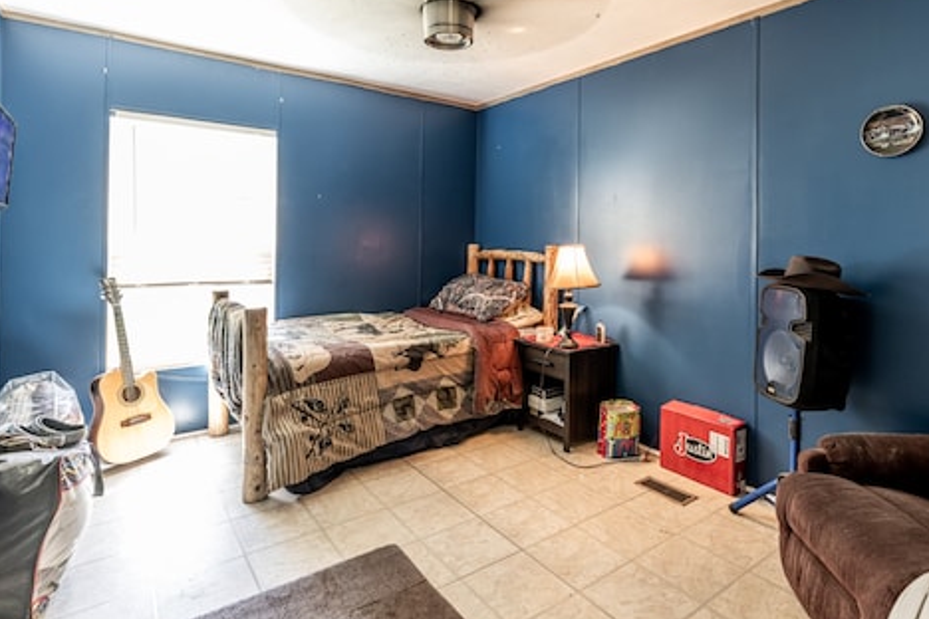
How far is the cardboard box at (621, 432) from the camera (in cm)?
322.9
